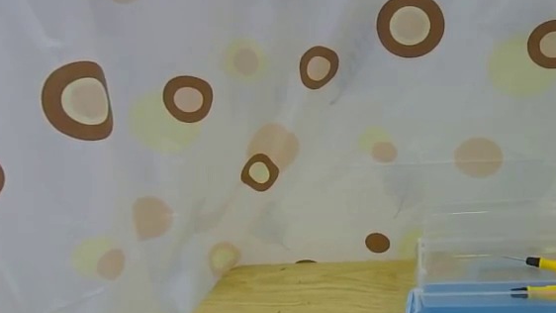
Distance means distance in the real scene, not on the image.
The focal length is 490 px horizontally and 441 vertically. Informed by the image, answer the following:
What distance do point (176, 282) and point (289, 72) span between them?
41.6cm

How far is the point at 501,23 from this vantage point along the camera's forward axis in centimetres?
63.5

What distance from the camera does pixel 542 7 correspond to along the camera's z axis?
604mm

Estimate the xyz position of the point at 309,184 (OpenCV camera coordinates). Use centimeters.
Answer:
(5.5, 5.3, 84.0)

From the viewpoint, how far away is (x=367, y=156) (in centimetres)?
78.7

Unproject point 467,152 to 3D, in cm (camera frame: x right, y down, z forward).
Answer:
(29.4, -0.6, 72.5)

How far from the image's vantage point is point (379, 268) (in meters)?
0.835

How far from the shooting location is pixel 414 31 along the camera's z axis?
0.683 metres

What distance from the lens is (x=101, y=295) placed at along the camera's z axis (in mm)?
670

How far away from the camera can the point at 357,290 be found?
79.2 cm

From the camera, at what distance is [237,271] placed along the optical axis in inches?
37.13

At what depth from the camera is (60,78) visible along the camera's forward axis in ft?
2.037

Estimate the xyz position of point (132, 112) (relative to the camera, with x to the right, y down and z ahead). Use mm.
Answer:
(-193, -68, 731)
